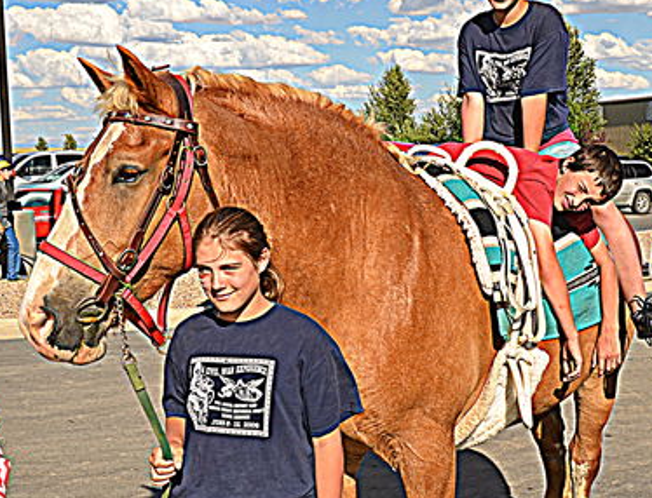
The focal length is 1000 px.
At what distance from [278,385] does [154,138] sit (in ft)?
2.99

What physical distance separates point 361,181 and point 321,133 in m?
0.23

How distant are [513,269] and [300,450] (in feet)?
4.65

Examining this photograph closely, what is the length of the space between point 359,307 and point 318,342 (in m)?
0.58

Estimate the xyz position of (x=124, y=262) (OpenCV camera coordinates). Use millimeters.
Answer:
(-658, 42, 3224)

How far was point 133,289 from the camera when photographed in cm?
327

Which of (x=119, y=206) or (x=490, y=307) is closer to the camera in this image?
(x=119, y=206)

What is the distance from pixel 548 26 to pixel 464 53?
1.45 ft

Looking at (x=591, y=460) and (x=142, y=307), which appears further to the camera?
(x=591, y=460)

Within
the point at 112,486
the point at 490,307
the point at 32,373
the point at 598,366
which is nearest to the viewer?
the point at 490,307

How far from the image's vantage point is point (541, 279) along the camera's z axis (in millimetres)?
4374

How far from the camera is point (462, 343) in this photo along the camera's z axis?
12.9 ft

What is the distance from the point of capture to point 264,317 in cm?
313

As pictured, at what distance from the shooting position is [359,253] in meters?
3.67

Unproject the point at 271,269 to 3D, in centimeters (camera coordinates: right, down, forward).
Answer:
(-19, 7, 341)

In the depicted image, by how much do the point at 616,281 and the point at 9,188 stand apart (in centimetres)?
1338

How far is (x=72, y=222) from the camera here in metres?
3.22

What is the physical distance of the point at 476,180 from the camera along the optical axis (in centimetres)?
443

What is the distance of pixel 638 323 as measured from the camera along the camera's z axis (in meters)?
5.21

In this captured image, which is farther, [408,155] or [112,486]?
[112,486]

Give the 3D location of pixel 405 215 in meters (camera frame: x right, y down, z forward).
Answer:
(0.30, -0.13, 3.82)

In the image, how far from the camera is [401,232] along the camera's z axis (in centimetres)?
378

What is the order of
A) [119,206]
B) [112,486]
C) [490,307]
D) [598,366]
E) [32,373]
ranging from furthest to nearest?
1. [32,373]
2. [112,486]
3. [598,366]
4. [490,307]
5. [119,206]
